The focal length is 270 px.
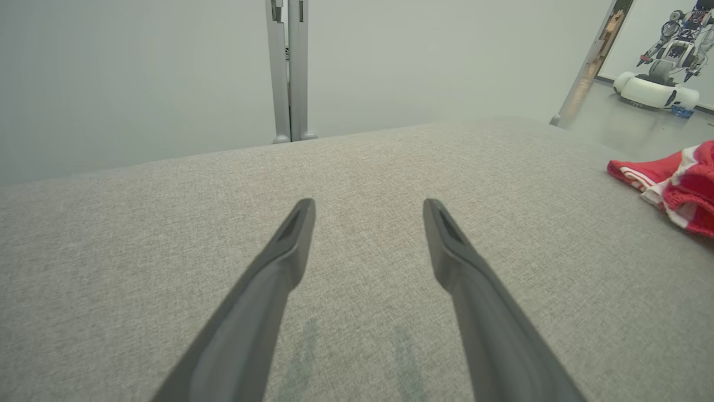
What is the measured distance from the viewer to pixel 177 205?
20.7 centimetres

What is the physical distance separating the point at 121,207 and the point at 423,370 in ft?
0.762

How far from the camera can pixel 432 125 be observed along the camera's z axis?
1.395ft

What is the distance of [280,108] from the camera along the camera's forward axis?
58.3 centimetres

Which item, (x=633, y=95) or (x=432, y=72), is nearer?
(x=432, y=72)

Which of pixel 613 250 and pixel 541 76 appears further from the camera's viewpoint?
pixel 541 76

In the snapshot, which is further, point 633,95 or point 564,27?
point 633,95

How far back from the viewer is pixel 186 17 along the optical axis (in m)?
0.422

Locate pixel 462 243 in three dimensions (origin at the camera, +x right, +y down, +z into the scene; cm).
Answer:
(3.3, 1.6, 8.5)

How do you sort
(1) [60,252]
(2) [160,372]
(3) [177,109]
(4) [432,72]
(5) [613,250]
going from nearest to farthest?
(2) [160,372] → (1) [60,252] → (5) [613,250] → (3) [177,109] → (4) [432,72]

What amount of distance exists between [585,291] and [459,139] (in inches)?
9.51

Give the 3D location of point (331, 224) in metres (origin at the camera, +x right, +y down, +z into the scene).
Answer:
(-0.019, 0.025, 0.203)

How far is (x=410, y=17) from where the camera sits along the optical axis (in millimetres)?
591

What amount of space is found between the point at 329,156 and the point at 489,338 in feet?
0.854

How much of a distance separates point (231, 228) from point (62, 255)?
0.100 metres

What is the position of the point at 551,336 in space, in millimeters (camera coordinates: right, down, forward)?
(110, 82, 150)

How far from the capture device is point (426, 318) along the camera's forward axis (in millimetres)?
150

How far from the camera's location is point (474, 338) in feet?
0.214

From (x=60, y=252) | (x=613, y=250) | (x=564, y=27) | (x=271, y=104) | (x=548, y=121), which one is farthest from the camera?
(x=548, y=121)

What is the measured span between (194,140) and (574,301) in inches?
24.00

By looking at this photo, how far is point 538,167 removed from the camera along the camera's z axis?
320mm

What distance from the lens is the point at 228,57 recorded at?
48.2 cm

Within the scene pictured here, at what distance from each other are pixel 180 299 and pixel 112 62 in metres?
0.469
